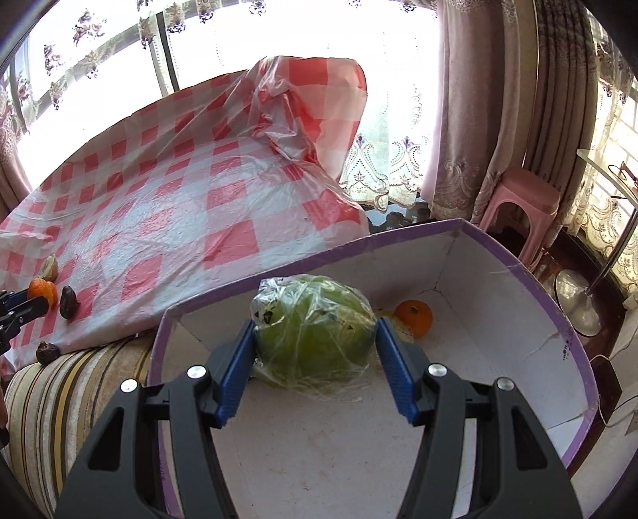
(1) From the camera, how far is point x=140, y=372? Answer in metres. Leave out the unit.
Solution: 0.163
(2) From the camera, how far is point x=248, y=428? Answer in metres. Leave out the unit.
Solution: 0.207
(3) From the camera, how far is point x=412, y=62? Answer in metres. Leave out the unit.
Solution: 0.633
(4) From the camera, how far is point x=476, y=283? Answer in metres. Leave out the unit.
Solution: 0.227
(5) From the camera, how far is point x=244, y=96? Answer in metres. Leave out the unit.
Solution: 0.454
(6) From the camera, how far is point x=228, y=275? Answer in metres. Leave out the unit.
Solution: 0.207
(7) What's the distance from my viewpoint to point x=438, y=435? Answer in metres. Leave out the unit.
Solution: 0.046
